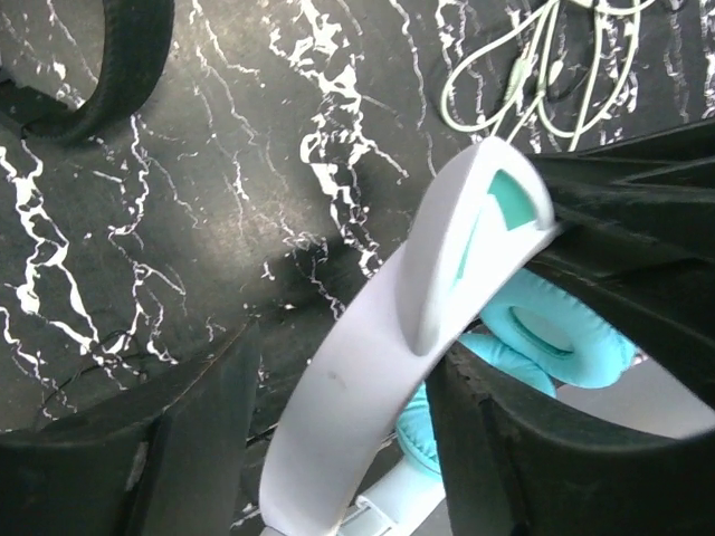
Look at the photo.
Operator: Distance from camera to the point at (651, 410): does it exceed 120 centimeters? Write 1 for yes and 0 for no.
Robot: 0
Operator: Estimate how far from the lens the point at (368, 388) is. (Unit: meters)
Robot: It's roughly 0.11 meters from the lens.
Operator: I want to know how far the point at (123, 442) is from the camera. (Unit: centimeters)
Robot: Roughly 6 centimeters.
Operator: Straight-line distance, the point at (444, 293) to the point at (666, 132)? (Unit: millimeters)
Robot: 88 millimeters
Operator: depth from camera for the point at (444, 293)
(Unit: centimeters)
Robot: Looks like 10 centimeters.
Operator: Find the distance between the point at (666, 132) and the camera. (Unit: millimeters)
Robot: Maybe 138 millimeters.
